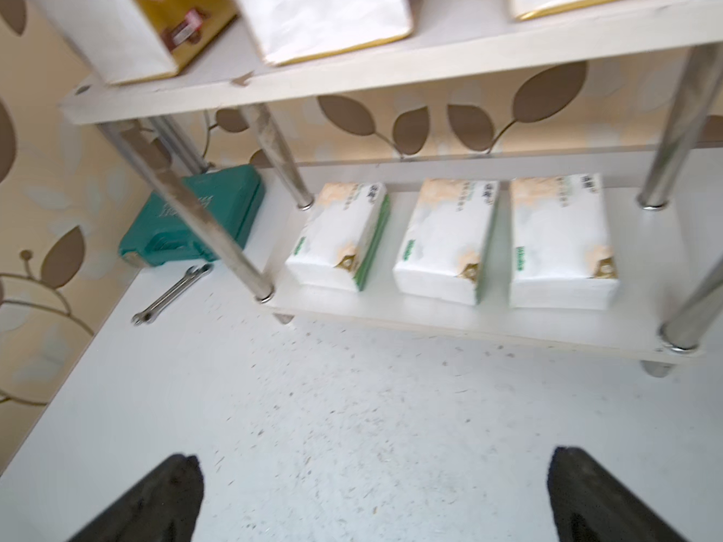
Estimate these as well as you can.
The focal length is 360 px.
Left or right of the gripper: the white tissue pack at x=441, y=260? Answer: Right.
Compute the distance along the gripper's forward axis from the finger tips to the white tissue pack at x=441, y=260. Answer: 28.3 centimeters.
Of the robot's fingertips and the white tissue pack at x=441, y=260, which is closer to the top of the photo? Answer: The white tissue pack at x=441, y=260.
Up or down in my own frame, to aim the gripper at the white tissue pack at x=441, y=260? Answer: Down.
